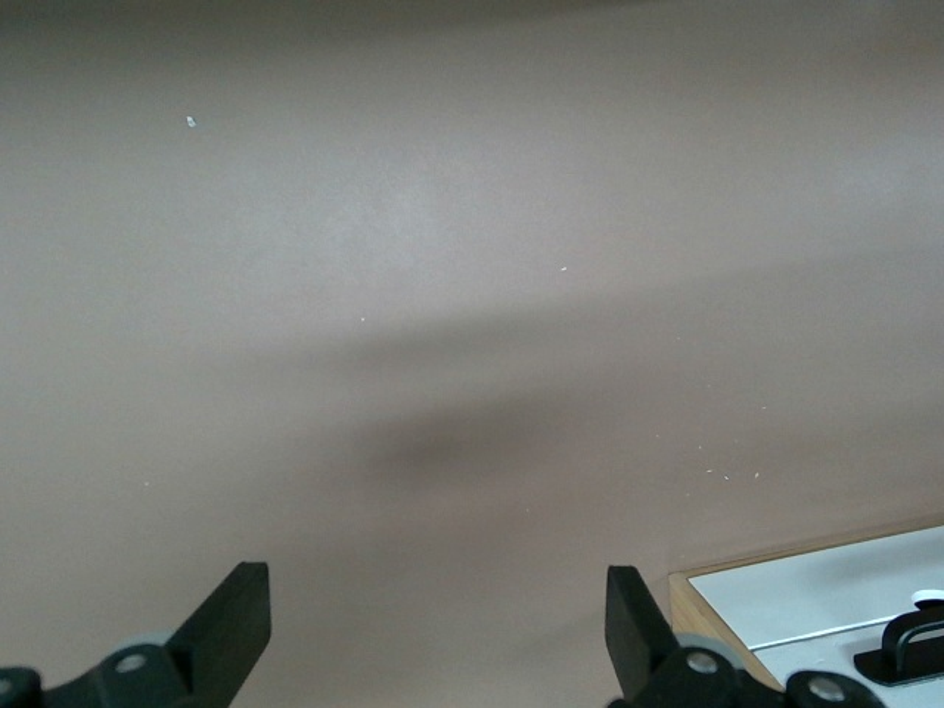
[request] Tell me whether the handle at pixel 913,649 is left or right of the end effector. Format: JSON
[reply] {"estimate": "right"}
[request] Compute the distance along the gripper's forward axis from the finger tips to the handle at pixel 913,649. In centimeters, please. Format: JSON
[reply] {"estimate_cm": 22.1}
